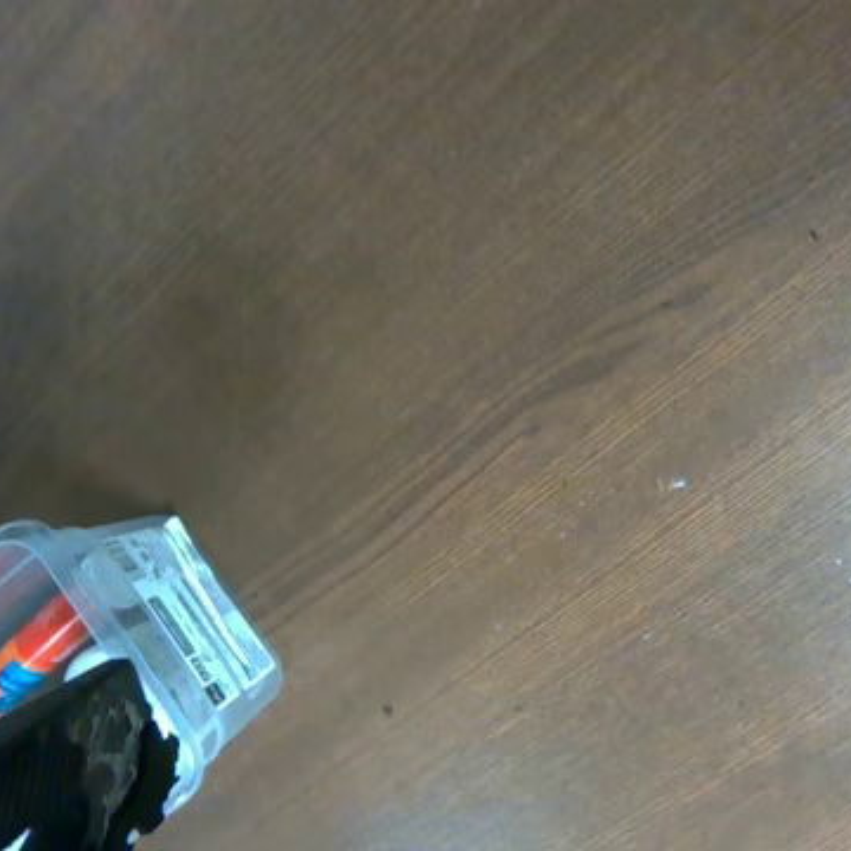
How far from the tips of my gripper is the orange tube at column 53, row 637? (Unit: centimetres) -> approx 37.1cm
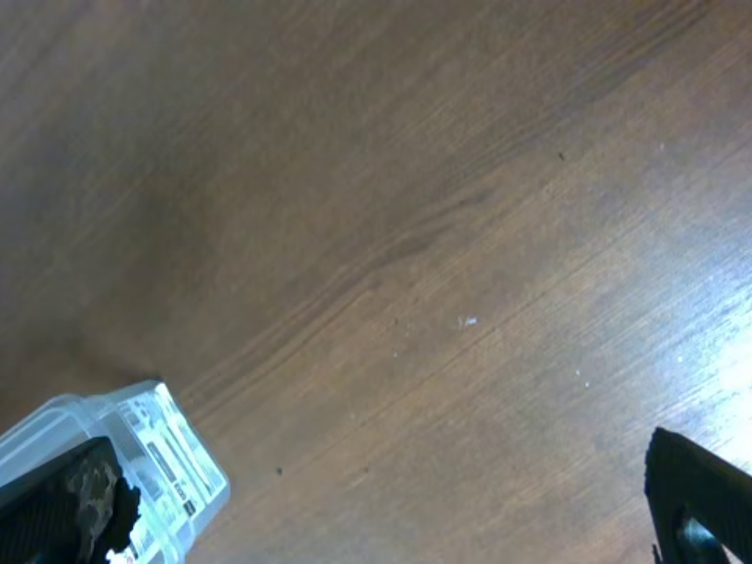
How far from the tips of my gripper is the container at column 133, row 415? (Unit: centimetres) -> approx 29.5cm
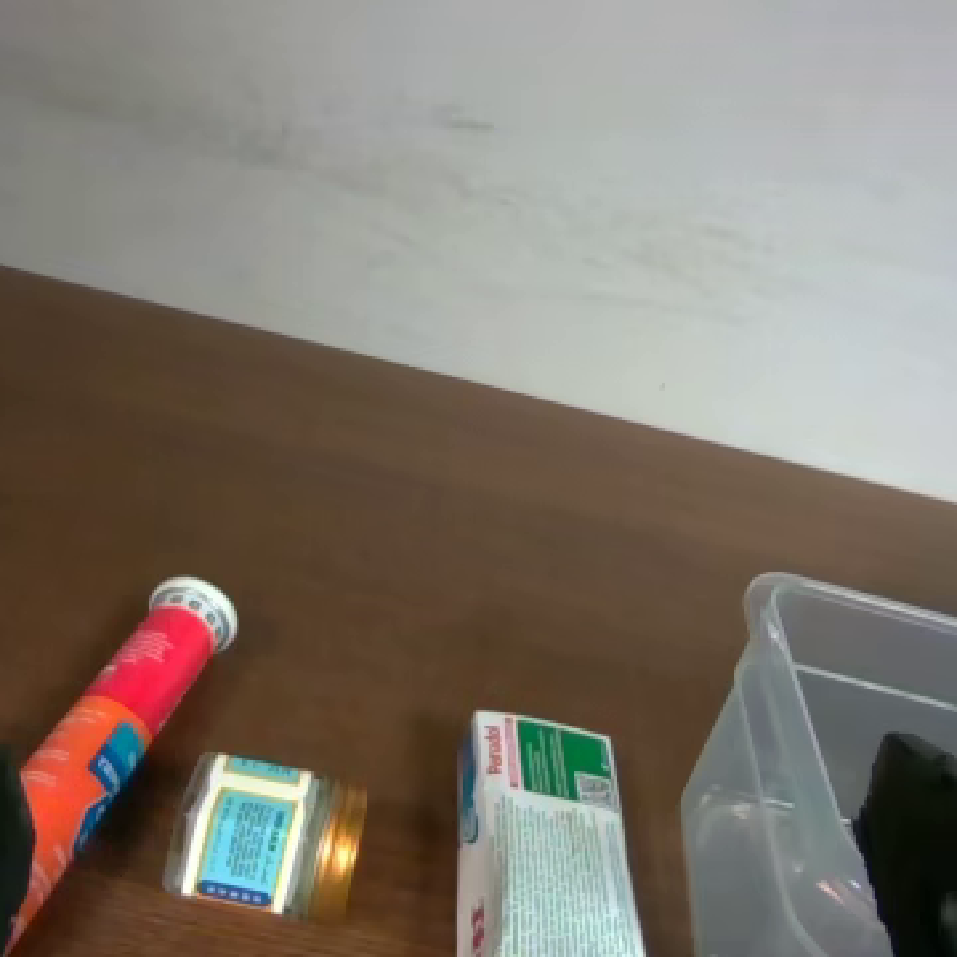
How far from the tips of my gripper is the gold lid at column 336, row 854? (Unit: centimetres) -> approx 16.3cm
